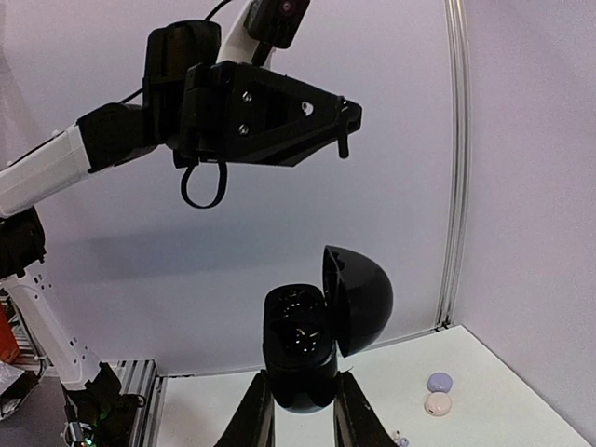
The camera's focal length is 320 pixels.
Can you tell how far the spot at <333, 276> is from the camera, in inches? 3.6 in
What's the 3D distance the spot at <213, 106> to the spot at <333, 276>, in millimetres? 152 mm
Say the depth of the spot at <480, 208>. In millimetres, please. 611 mm
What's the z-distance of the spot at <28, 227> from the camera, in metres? 0.319 m
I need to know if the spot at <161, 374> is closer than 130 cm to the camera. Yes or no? yes
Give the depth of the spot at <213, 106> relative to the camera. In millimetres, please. 193 mm
